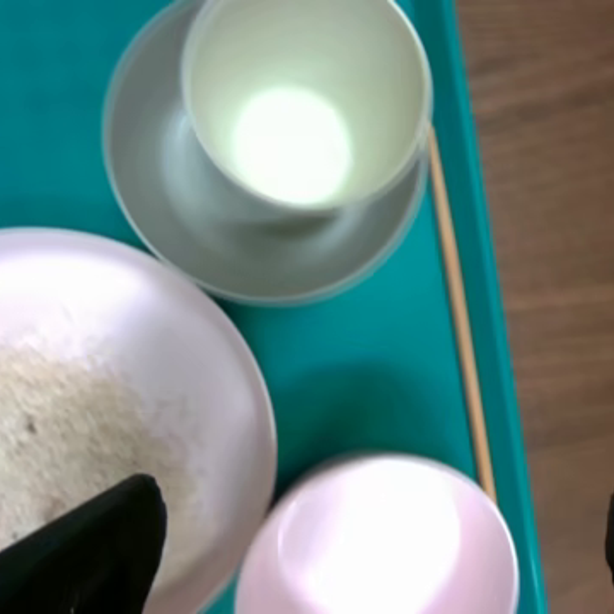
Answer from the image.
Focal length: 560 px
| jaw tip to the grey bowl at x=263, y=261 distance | 16.8 centimeters |
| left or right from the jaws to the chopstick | right |
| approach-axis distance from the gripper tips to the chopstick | 19.1 centimeters |
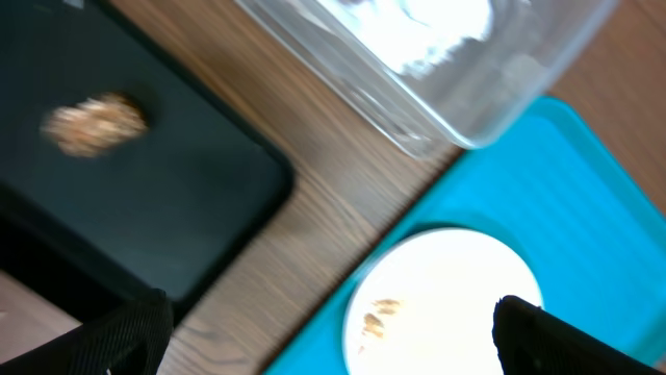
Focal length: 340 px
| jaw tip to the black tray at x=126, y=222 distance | 24.4 centimeters |
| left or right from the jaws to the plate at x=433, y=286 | right |
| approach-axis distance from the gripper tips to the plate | 16.9 centimeters |
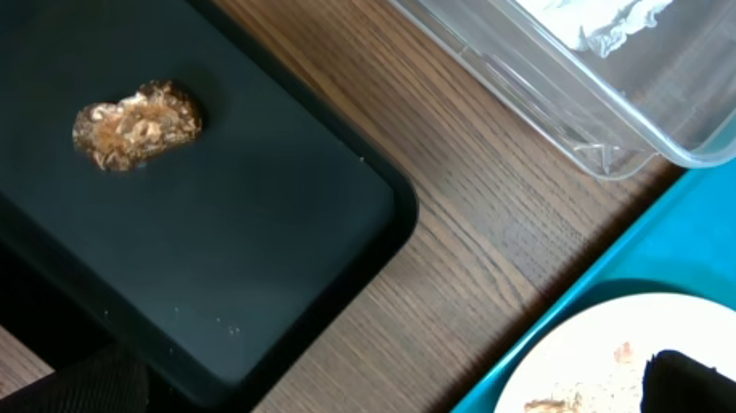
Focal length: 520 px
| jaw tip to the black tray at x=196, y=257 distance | 22.8 centimeters |
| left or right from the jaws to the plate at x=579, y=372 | right |
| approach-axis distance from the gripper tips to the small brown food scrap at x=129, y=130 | 18.0 centimeters |
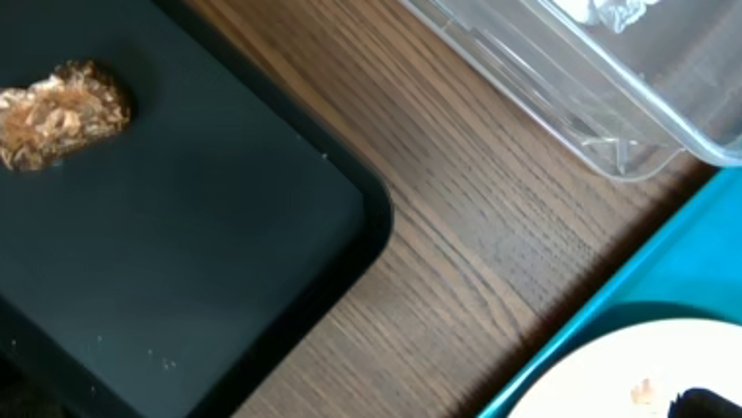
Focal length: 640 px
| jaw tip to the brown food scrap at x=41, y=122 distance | 23.4 centimeters |
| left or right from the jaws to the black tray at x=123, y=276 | left |
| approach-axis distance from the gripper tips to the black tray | 17.7 centimeters |
